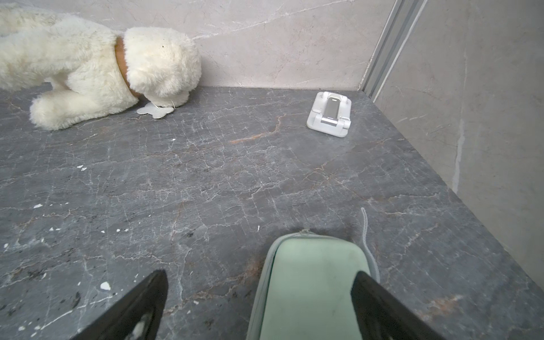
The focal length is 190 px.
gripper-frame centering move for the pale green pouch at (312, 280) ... 3 centimeters right, then 4 centimeters down
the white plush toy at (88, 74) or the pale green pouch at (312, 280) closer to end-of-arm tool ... the pale green pouch
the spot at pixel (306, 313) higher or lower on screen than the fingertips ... lower
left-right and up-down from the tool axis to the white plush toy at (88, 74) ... 23 centimeters left, then 8 centimeters up
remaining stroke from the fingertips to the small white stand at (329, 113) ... 27 centimeters
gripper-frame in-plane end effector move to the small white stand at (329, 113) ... 10 centimeters right, then 2 centimeters up
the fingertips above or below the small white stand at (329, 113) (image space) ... below
